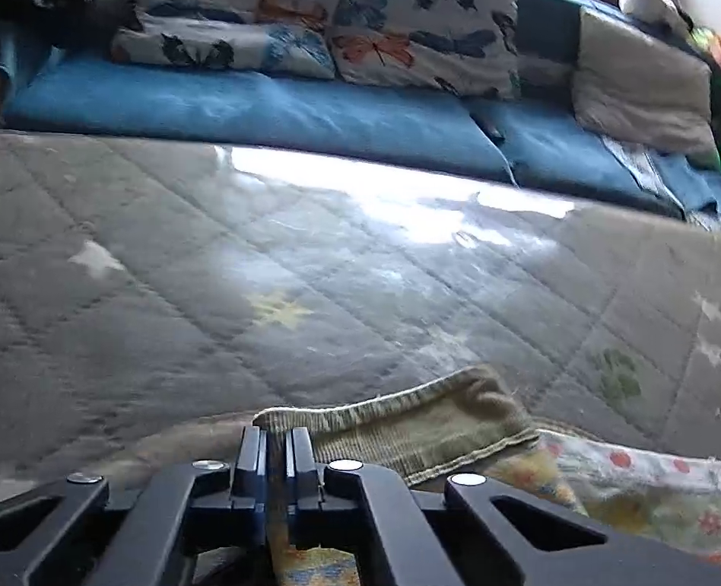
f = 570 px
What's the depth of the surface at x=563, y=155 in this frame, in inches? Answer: 53.5 inches
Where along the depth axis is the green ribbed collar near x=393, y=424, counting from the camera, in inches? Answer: 7.6 inches
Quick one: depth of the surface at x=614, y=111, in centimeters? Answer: 164.7 centimeters
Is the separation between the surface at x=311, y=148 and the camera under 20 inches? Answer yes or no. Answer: No
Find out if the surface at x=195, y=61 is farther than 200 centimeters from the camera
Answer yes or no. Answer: No
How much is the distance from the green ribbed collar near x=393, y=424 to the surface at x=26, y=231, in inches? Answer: 7.5 inches
